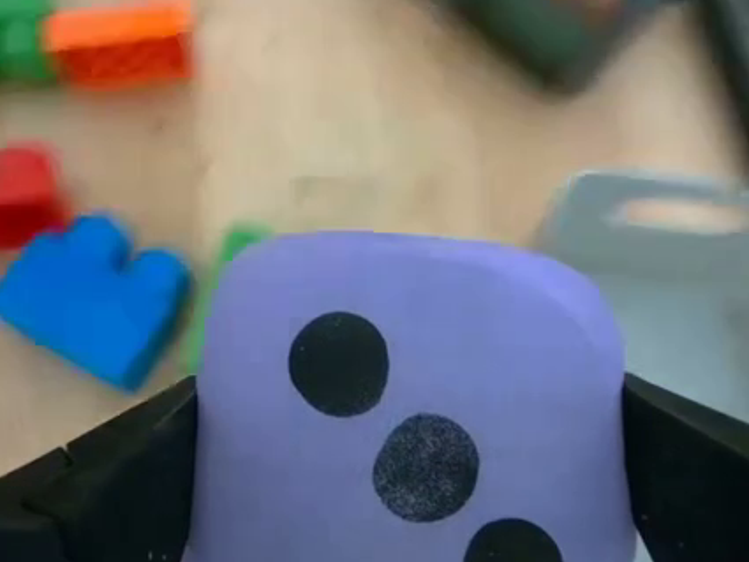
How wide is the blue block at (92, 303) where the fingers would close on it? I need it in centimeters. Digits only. 6.4
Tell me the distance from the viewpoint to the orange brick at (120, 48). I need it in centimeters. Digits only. 26.5
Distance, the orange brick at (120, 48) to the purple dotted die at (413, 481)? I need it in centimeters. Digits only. 25.3
